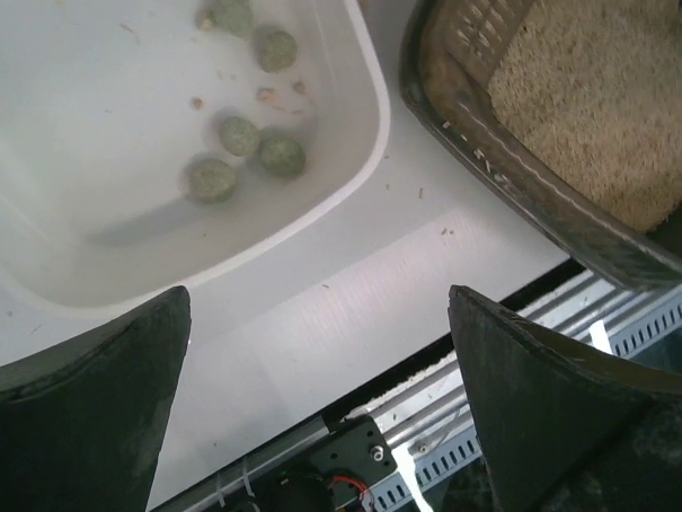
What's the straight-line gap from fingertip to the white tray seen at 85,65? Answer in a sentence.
The distance separating the white tray seen at 85,65 from the fingertips is 28 cm.
